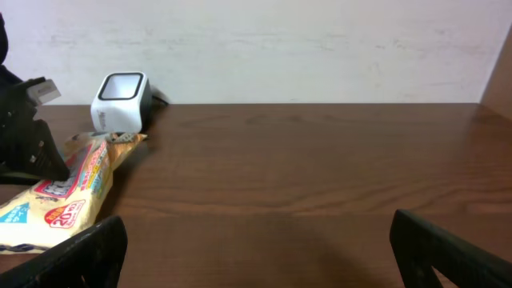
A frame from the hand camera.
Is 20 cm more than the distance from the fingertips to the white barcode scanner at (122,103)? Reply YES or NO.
NO
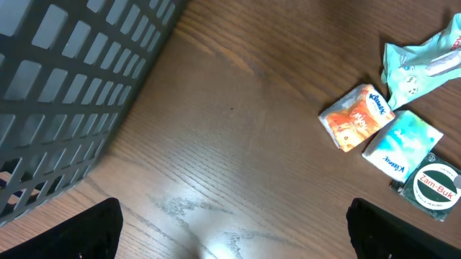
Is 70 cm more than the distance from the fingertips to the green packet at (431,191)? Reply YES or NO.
YES
